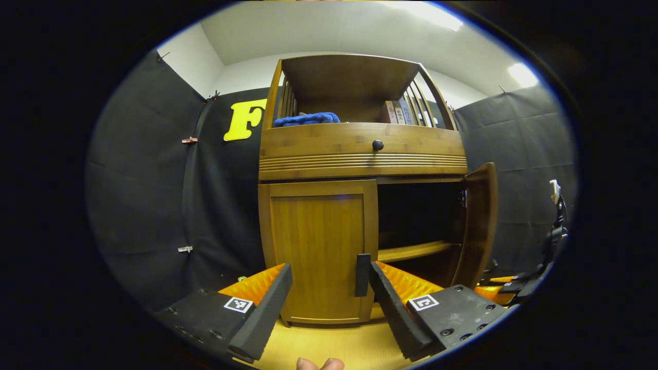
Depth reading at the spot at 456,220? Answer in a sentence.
The spot at 456,220 sits 37.6cm from the camera.

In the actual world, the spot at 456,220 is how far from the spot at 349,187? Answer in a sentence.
The distance separating the spot at 456,220 and the spot at 349,187 is roughly 35.7cm.

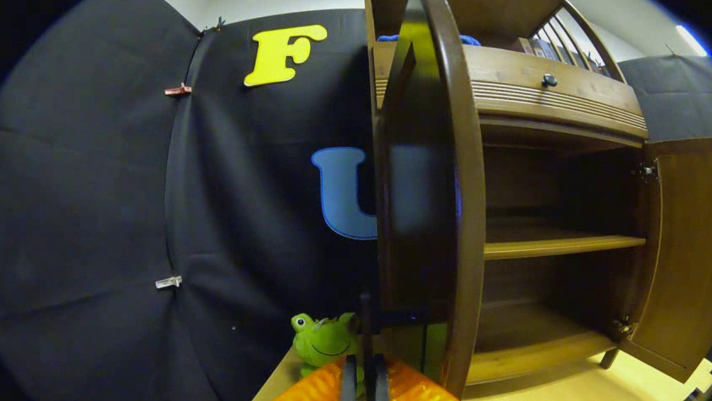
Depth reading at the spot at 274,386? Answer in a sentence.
The spot at 274,386 sits 46.2cm from the camera.

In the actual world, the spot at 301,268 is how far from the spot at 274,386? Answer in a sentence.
The distance separating the spot at 301,268 and the spot at 274,386 is roughly 41.7cm.

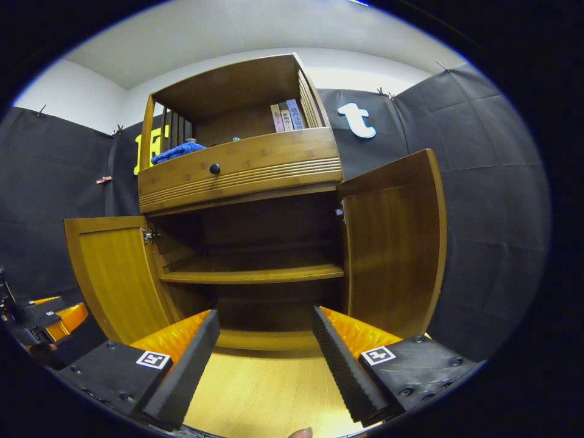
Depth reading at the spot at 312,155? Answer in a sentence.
The spot at 312,155 sits 41.5cm from the camera.

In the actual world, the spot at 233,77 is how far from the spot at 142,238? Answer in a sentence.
The distance separating the spot at 233,77 and the spot at 142,238 is roughly 72.1cm.

